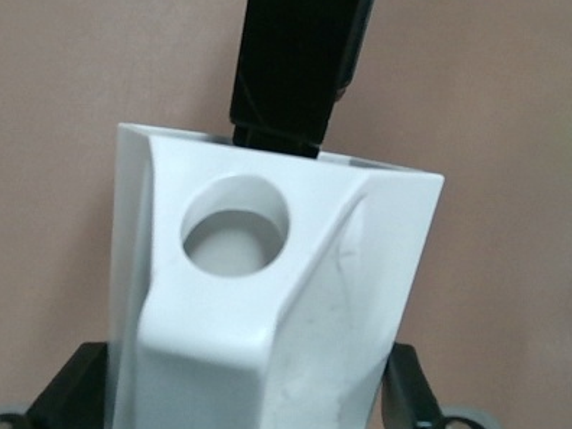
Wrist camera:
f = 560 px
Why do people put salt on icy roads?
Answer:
Salt lowers the freezing point of water, which helps melt the ice.
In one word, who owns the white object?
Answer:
Unknown
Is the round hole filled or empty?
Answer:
Empty
How much farther from the viewer is pixel (442, 276) than the point at (247, 312), in cm? Return JSON.
Answer:
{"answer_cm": 46.8}
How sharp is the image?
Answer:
Slightly soft and grainy
Which is closest to the camera between pixel (234, 361) and pixel (565, 267)? Return JSON.
Answer:
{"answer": "pixel (234, 361)"}
Need the closer of pixel (278, 204) and pixel (376, 369) to the camera. Return JSON.
Answer:
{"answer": "pixel (278, 204)"}
